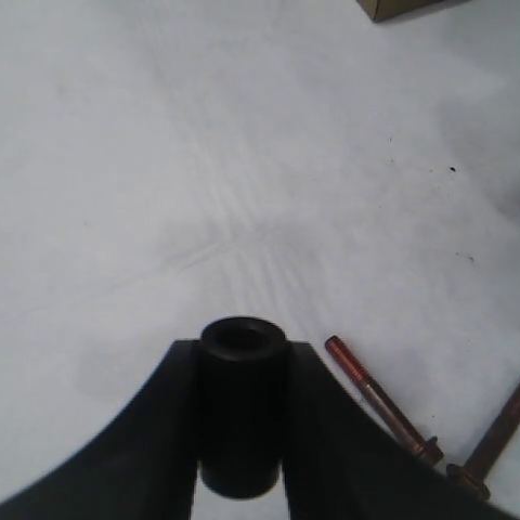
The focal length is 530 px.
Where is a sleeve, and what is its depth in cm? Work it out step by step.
Position in the image: (241, 416)
Edges: (233, 499), (248, 316)
Size in pixels = √((248 - 233)² + (499 - 316)²) = 184 px
Real size ≈ 3.8 cm
Depth = focal length × real size / size in pixels = 530 × 3.8 / 184 = 10.9 cm
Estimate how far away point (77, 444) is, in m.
0.264
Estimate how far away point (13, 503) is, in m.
0.061
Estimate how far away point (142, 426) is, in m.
0.081
